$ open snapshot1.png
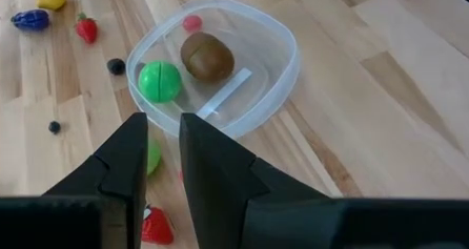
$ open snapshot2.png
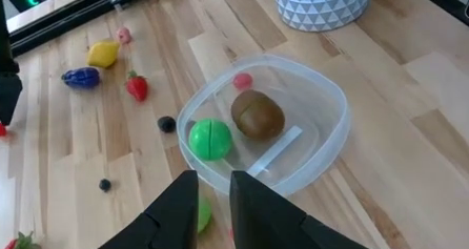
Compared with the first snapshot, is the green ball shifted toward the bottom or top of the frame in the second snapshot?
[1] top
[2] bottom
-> 2
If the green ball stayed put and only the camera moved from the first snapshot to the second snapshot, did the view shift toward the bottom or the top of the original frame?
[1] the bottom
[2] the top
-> 2
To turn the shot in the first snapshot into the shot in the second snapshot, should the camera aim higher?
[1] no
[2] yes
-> 2
